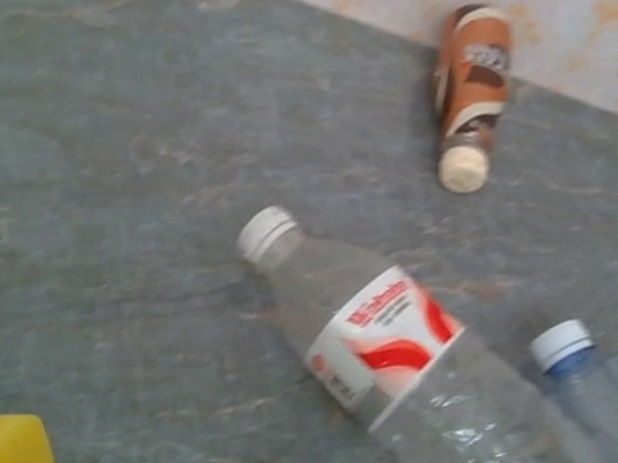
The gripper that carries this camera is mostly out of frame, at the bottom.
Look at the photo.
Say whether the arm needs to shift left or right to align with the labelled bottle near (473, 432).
right
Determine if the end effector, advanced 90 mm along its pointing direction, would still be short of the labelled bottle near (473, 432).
yes
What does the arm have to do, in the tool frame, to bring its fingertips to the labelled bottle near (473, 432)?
right: 4.3 cm / down: 14.5 cm / forward: 15.0 cm
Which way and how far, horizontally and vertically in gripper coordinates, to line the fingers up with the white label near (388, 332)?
right: 0.6 cm / down: 11.2 cm
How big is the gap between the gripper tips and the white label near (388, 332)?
roughly 21.2 cm
